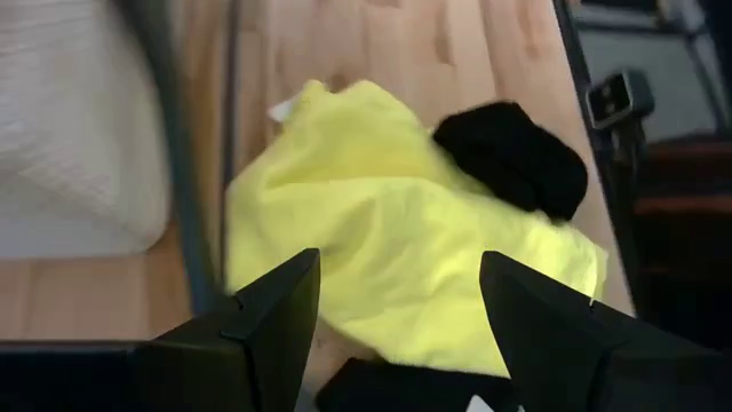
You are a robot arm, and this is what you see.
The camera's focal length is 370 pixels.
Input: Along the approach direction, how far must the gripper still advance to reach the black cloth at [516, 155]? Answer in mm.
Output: 178 mm
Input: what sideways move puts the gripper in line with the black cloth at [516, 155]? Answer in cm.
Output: right by 10.0 cm
